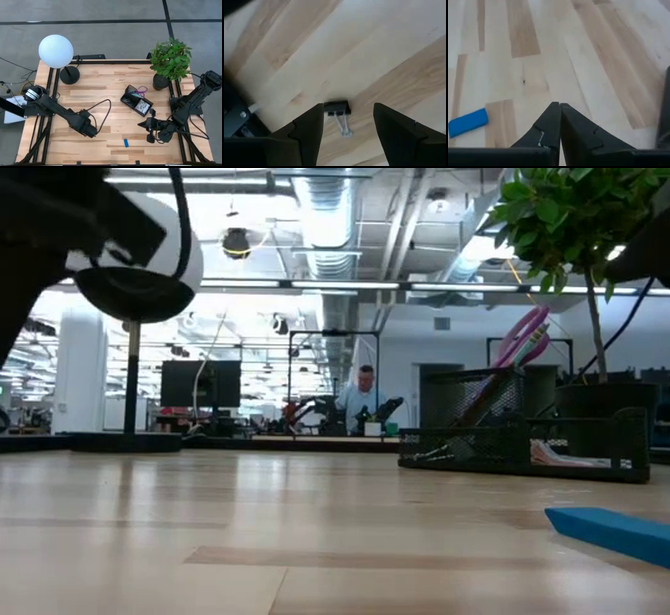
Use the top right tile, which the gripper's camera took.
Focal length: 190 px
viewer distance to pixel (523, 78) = 27.6 cm
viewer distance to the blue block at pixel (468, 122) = 22.6 cm
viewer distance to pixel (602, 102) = 25.9 cm
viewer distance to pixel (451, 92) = 25.6 cm
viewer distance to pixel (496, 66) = 28.7 cm
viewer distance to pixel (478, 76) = 27.3 cm
